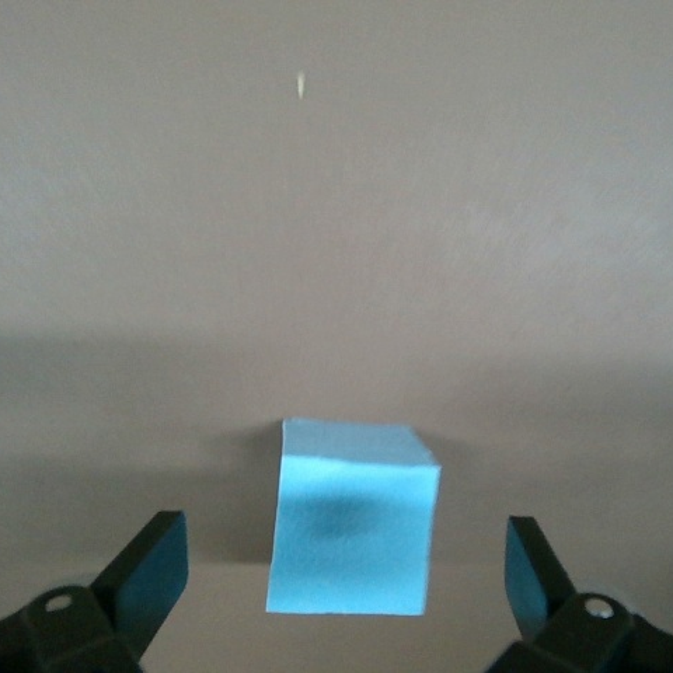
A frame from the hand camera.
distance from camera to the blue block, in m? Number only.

0.182

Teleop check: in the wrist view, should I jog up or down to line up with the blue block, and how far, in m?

up: 0.013

